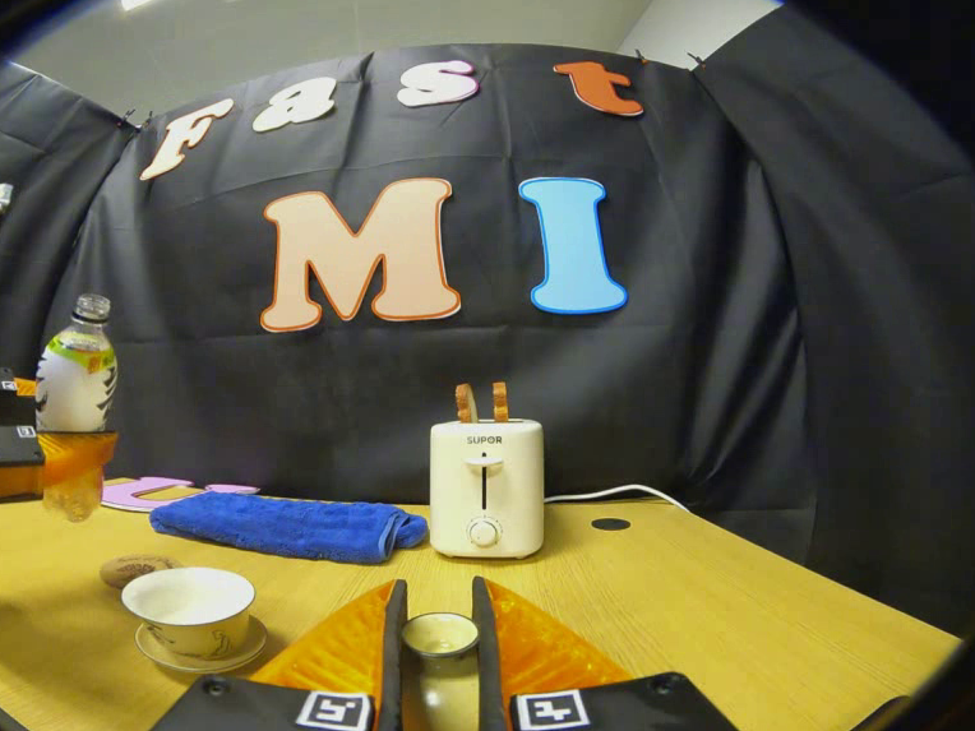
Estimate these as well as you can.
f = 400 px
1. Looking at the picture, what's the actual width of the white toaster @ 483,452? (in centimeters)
12.8 centimeters.
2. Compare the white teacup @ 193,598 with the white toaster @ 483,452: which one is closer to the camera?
The white teacup.
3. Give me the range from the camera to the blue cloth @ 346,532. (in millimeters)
467 millimeters.
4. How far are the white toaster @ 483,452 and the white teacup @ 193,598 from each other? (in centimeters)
31.9 centimeters.
